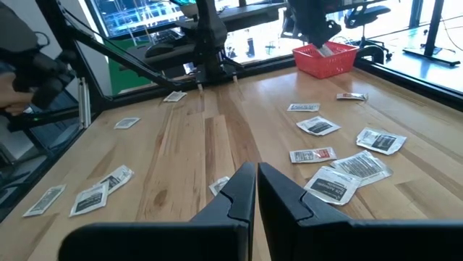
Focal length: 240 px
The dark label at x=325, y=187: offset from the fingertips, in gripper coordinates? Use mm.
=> Right by 97 millimetres, down by 107 millimetres and forward by 145 millimetres
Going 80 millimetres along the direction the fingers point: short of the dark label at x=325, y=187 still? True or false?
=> True
